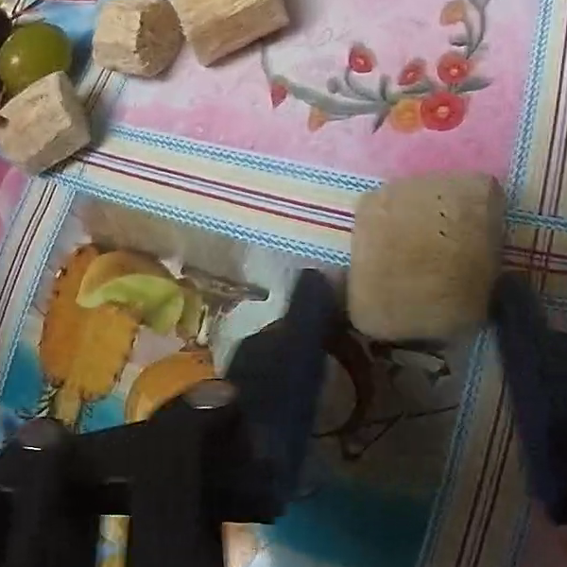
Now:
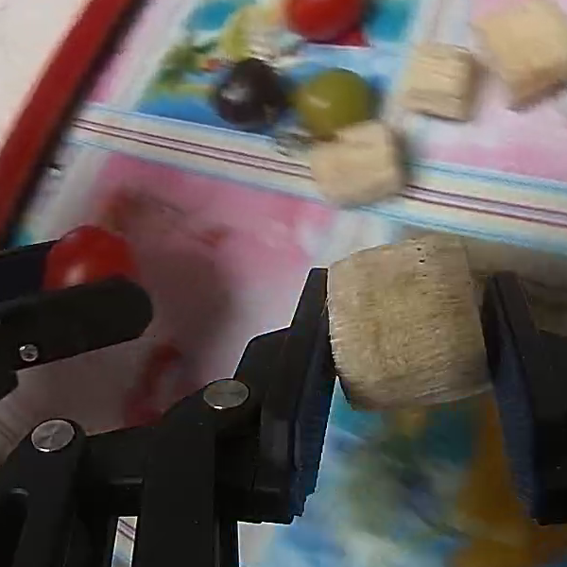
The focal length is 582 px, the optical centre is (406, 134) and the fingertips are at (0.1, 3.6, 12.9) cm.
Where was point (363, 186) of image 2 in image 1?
[39, 148]
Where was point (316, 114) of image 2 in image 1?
[9, 71]
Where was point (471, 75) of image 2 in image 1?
[148, 26]
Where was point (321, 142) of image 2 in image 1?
[5, 100]
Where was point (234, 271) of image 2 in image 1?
out of view
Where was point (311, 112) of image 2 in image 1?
[5, 69]
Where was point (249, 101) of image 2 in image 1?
out of view
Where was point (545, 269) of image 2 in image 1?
[208, 254]
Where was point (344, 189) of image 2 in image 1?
[27, 151]
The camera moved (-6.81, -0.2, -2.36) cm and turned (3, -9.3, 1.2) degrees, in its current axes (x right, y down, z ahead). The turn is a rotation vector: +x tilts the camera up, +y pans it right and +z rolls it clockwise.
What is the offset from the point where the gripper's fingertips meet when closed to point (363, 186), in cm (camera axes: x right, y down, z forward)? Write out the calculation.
Match in image 1: (39, 148)
Lens distortion: too large to triangulate
Depth ≈ 18.1 cm
Right of the camera = (x - centre x) × depth / focal length = (363 - 406) × 18.1 / 582 = -1.3 cm
Down from the camera = (y - centre y) × depth / focal length = (186 - 134) × 18.1 / 582 = 1.6 cm
From the fingertips = (right, down, depth) - fingertips = (-1.3, 1.6, 18.1) - (0.1, 3.6, 12.9) = (-1.4, -2.0, 5.2) cm
Between the fingers? no
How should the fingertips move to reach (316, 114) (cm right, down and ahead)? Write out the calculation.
Match in image 1: (9, 71)
Lens distortion: too large to triangulate
Depth ≈ 19.6 cm
Right of the camera = (x - centre x) × depth / focal length = (316 - 406) × 19.6 / 582 = -3.0 cm
Down from the camera = (y - centre y) × depth / focal length = (114 - 134) × 19.6 / 582 = -0.7 cm
From the fingertips = (right, down, depth) - fingertips = (-3.0, -0.7, 19.6) - (0.1, 3.6, 12.9) = (-3.1, -4.3, 6.7) cm
Between the fingers? no
